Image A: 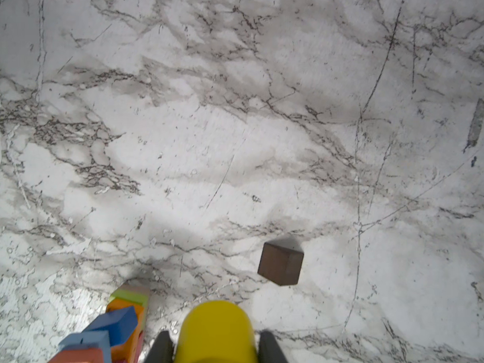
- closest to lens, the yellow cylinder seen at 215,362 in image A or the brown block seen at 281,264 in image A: the yellow cylinder
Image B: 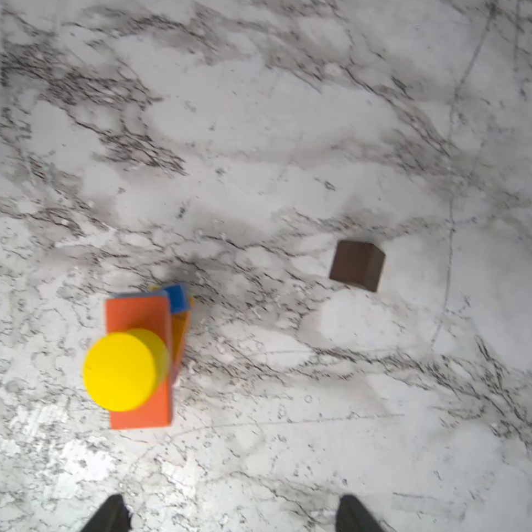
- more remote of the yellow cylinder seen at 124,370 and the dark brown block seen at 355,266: the dark brown block
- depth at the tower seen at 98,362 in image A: 17 cm
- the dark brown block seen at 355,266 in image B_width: 4 cm
